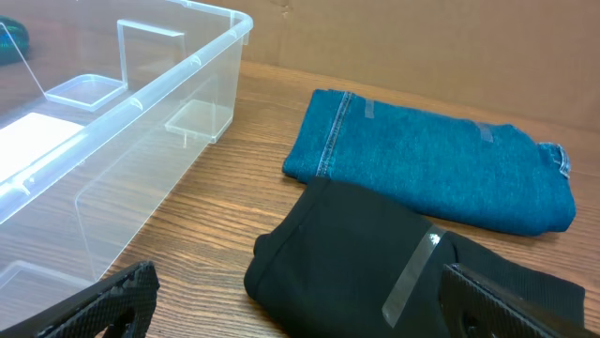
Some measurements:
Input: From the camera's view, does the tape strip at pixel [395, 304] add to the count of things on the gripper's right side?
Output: Yes.
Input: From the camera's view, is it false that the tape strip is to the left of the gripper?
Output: Yes.
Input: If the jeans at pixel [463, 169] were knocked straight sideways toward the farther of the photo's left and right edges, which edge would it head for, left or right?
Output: Left.
